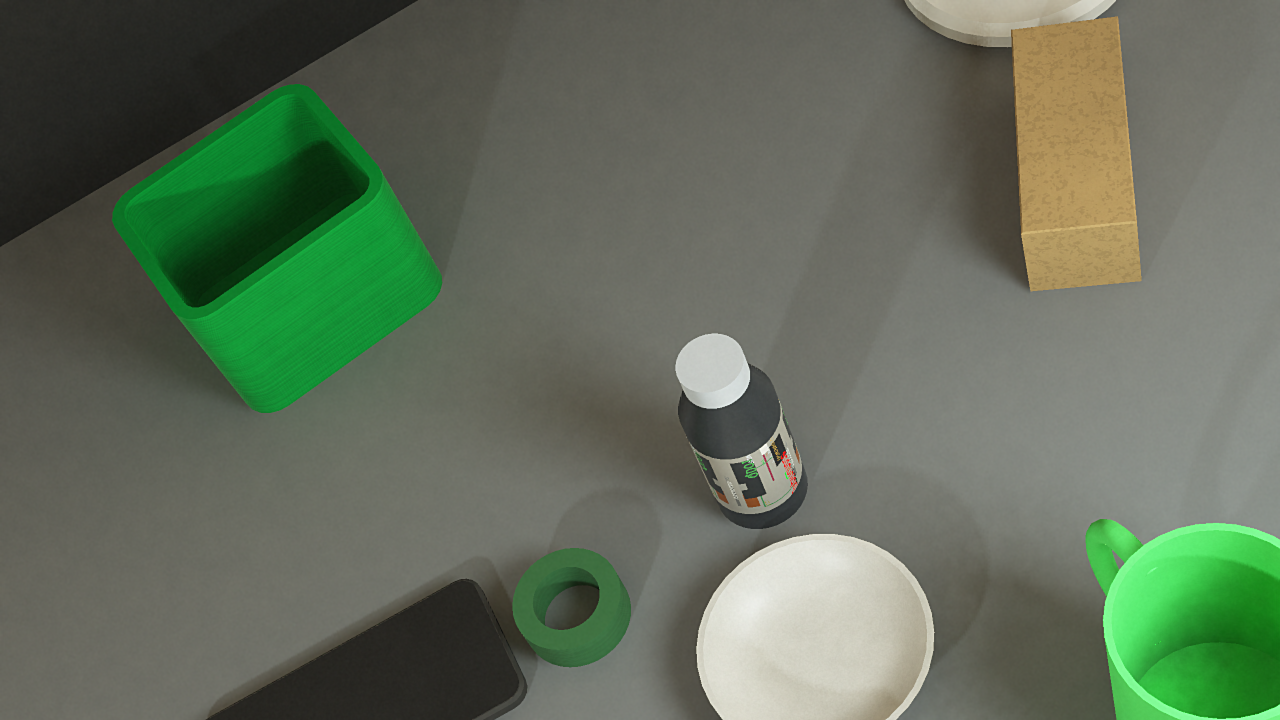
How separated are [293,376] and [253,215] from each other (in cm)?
10.7

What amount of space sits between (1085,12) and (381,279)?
390 millimetres

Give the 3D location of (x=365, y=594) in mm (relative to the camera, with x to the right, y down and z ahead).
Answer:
(-133, 114, 938)

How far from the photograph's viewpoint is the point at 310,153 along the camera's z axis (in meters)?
1.052

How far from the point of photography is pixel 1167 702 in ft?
2.632

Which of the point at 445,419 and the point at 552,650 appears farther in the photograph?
the point at 445,419

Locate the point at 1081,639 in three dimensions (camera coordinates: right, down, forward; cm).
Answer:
(19.0, 12.0, 83.1)

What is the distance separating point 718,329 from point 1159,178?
9.03 inches

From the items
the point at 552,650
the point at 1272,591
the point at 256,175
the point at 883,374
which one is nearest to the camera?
the point at 1272,591

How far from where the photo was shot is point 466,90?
3.638 ft

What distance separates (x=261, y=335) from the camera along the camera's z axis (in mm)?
972

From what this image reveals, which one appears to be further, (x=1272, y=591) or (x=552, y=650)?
(x=552, y=650)

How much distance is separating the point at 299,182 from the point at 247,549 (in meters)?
0.212

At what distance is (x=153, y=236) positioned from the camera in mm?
1024

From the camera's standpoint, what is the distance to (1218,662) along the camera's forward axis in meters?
0.806

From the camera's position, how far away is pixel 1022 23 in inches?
39.63

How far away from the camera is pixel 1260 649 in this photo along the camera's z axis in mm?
803
